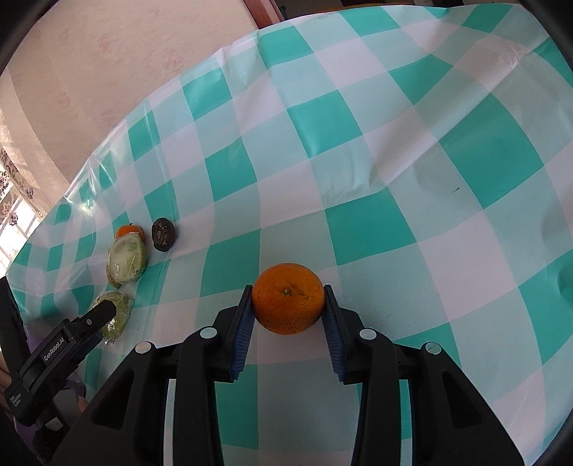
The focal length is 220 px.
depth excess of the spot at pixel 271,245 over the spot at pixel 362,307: 57 mm
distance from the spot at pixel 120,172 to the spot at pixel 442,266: 405 mm
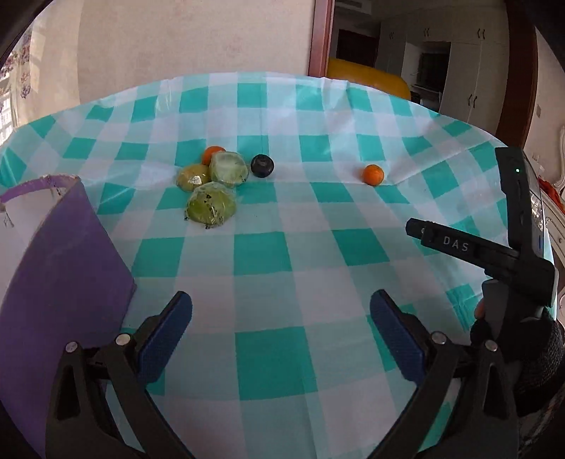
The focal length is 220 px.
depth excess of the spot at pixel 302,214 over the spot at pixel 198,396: 161 mm
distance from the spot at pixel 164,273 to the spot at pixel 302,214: 177 mm
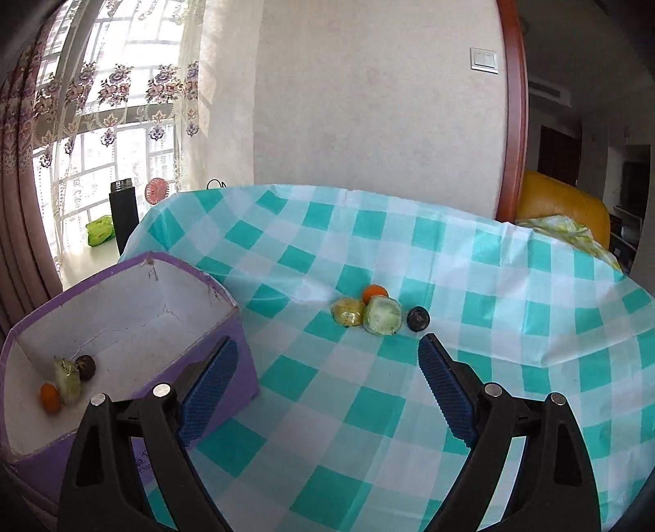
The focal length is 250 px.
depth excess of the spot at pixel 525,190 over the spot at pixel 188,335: 640 mm
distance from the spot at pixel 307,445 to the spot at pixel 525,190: 1426 mm
